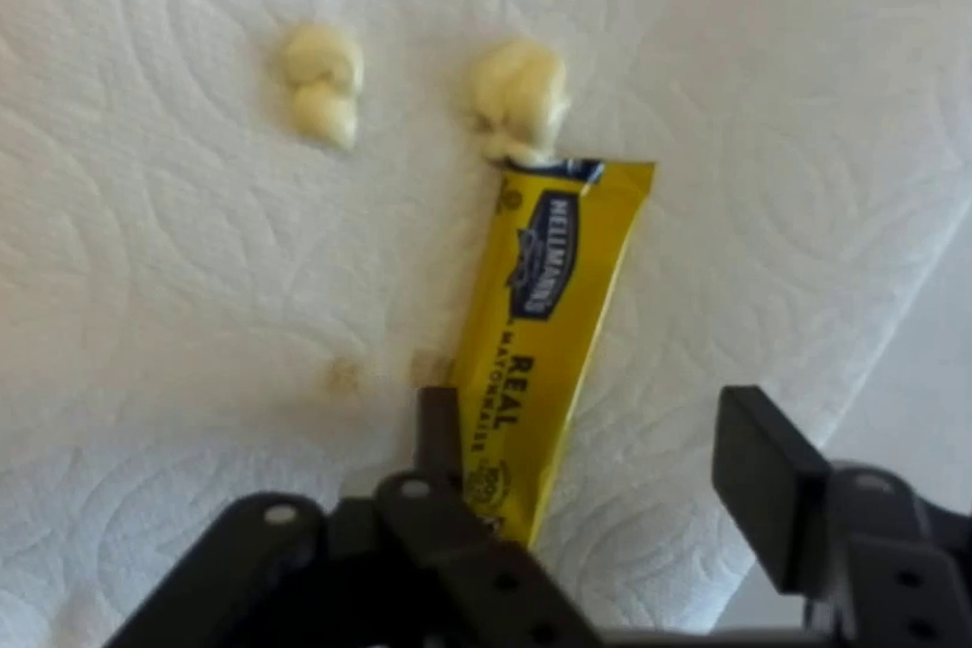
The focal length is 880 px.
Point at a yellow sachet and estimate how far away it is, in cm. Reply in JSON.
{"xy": [546, 350], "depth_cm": 15.3}
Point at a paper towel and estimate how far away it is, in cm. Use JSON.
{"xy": [146, 285], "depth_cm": 14.4}
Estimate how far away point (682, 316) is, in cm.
16.3
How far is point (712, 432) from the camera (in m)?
0.184
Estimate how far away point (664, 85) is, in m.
0.138
